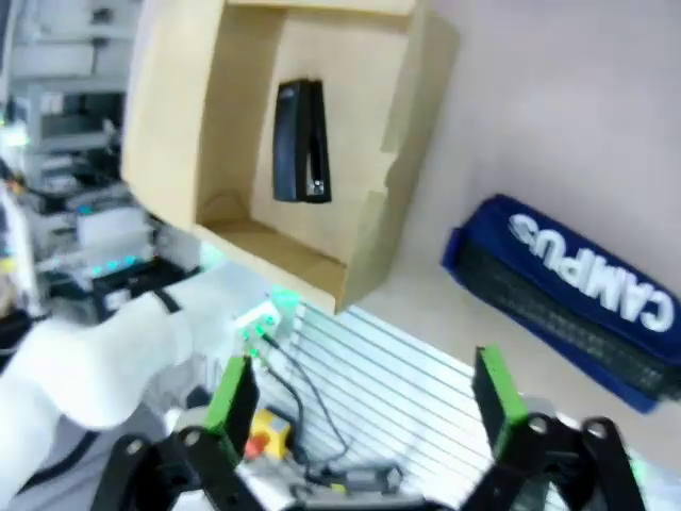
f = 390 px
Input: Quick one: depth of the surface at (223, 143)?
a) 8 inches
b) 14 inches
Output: b
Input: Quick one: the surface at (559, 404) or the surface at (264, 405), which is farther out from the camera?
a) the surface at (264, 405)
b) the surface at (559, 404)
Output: a
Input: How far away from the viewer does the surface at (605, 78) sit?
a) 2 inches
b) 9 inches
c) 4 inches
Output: b
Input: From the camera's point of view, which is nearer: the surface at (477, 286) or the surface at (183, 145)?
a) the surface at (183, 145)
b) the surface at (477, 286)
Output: b
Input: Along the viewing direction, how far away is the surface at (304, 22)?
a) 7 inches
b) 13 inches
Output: b
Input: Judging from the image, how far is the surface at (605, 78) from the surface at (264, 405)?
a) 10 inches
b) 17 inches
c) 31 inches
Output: c
